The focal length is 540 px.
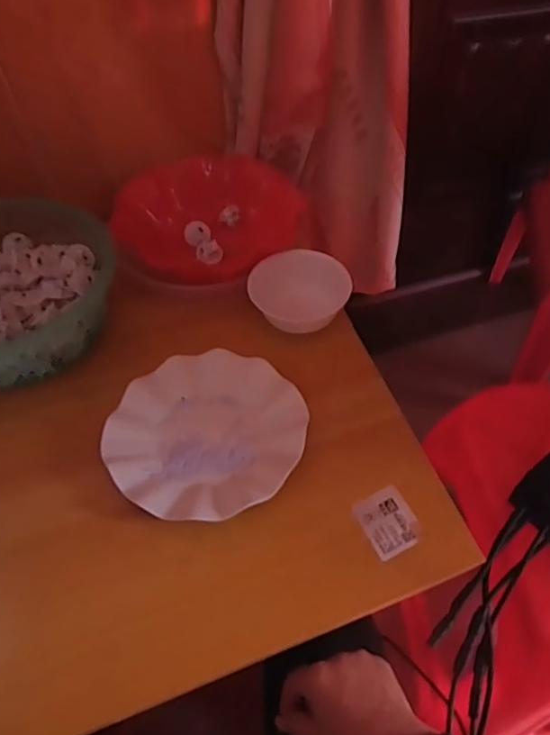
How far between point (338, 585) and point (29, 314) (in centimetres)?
41.5

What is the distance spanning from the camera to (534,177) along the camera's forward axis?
120.1 cm

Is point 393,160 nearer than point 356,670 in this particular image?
No

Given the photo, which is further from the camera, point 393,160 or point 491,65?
point 491,65

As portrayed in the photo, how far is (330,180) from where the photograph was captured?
801mm

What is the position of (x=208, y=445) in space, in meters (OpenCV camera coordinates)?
(-0.063, 0.078, 0.544)

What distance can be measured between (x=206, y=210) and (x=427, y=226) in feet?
2.16

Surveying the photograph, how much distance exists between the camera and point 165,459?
1.727 ft

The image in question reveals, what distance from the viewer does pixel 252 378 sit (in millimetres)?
577

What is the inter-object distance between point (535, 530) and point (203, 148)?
61.7 cm

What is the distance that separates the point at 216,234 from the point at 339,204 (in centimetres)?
21.2

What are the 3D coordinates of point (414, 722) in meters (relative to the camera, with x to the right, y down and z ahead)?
(0.101, 0.254, 0.374)

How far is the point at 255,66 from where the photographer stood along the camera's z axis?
2.088 feet

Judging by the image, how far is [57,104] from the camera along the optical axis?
0.70 meters

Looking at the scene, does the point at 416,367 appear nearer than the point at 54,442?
No

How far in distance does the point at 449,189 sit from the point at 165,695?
43.33 inches

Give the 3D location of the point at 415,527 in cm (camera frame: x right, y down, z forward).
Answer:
(12.9, 14.5, 47.7)

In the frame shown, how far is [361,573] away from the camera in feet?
1.52

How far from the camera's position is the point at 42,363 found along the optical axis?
577mm

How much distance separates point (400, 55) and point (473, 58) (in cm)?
46.9

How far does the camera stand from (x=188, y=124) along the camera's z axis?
72.7 centimetres

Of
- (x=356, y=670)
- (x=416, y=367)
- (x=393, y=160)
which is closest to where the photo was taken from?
(x=356, y=670)

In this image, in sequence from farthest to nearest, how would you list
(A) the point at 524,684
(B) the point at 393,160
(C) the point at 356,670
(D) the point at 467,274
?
1. (D) the point at 467,274
2. (B) the point at 393,160
3. (A) the point at 524,684
4. (C) the point at 356,670
